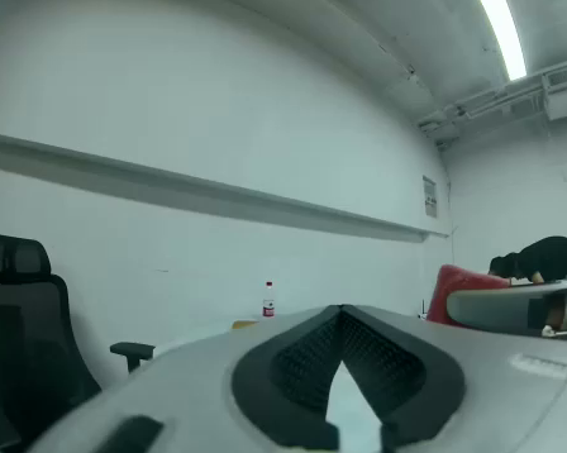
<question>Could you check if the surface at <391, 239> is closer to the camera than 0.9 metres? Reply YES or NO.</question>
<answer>NO</answer>
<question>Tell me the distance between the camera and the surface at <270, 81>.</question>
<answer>1.2 metres</answer>
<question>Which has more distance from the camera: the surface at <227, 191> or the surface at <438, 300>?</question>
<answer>the surface at <227, 191></answer>
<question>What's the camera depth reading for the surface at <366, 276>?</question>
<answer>1.6 metres</answer>
